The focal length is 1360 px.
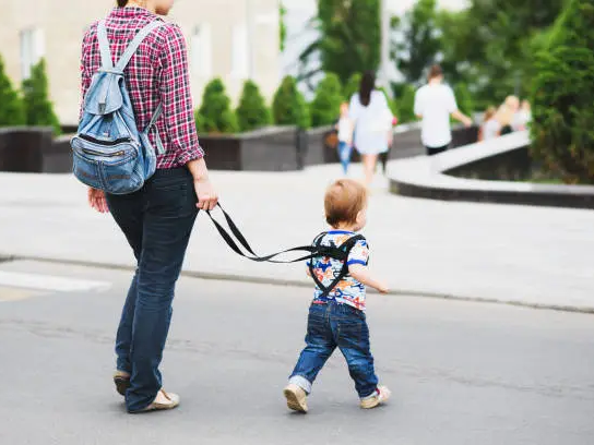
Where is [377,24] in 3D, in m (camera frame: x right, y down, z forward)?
(4.46, -11.02, 75.53)

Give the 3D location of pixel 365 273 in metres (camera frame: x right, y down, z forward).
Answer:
(0.30, 0.22, 5.93)

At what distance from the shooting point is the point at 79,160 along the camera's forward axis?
18.4ft

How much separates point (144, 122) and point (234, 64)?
29050 millimetres

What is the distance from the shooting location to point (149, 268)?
19.1ft

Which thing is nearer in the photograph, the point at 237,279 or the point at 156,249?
the point at 156,249

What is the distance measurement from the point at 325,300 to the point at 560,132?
1137cm

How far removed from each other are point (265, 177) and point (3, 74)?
5068 mm

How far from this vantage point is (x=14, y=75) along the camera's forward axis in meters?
28.3

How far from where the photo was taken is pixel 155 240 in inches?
227

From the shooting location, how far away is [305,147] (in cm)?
2730

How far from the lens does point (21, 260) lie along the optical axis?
37.5 feet

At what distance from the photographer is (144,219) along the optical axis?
577 cm

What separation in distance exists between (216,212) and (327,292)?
31.3 ft

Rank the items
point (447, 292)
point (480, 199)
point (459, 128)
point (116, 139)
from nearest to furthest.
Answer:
point (116, 139) → point (447, 292) → point (480, 199) → point (459, 128)

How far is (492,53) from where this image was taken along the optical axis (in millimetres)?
69554

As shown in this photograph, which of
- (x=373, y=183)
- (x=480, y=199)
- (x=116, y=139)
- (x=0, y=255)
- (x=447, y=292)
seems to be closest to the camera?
(x=116, y=139)

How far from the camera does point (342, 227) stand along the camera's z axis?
599 centimetres

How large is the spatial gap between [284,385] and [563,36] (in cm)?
1119

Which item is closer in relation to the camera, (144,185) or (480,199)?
(144,185)

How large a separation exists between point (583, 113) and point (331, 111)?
17267 millimetres

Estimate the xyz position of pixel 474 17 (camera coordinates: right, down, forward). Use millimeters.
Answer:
(9270, -10696, 70935)

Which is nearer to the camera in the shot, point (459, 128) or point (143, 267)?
point (143, 267)
